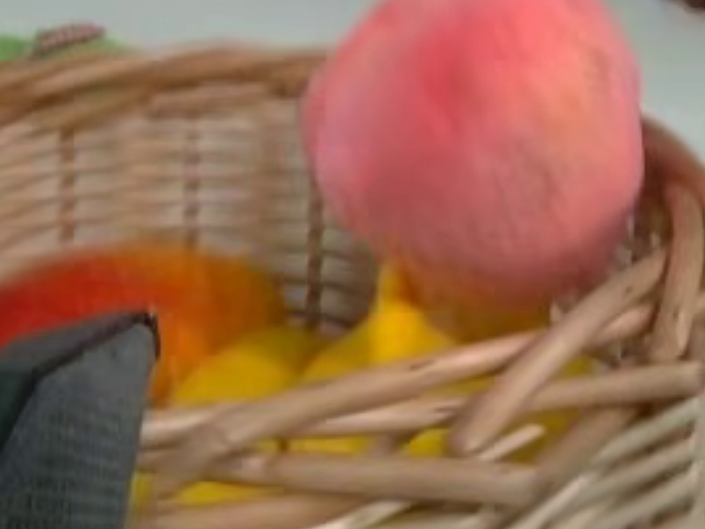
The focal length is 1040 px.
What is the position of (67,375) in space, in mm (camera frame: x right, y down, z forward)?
(-22, 9, 83)

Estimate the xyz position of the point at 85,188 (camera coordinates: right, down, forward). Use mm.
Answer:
(-67, -19, 266)

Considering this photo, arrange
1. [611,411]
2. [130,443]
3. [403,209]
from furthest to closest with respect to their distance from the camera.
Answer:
[403,209], [611,411], [130,443]

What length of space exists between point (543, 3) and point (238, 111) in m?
0.118

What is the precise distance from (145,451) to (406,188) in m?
0.071

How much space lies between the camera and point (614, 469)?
13.2 cm

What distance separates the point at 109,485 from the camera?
0.090m

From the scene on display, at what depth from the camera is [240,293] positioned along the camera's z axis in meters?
0.270

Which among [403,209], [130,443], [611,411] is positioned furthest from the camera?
[403,209]

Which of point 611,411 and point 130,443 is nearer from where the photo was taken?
point 130,443

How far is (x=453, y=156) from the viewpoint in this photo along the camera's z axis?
0.163m

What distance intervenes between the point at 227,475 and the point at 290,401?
1.1cm

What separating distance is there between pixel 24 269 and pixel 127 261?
0.025 m

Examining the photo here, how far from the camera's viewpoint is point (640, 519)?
0.135 metres

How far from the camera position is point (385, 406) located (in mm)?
124

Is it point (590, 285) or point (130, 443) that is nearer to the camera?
point (130, 443)

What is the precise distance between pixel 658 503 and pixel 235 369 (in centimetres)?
12.8

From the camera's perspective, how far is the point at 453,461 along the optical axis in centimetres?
11.6

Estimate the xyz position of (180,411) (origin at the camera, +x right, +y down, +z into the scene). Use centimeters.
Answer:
(-1.9, 1.6, 11.6)

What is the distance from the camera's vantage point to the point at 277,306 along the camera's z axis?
0.915ft

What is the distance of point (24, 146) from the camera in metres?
0.255

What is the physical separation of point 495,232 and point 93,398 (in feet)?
0.298
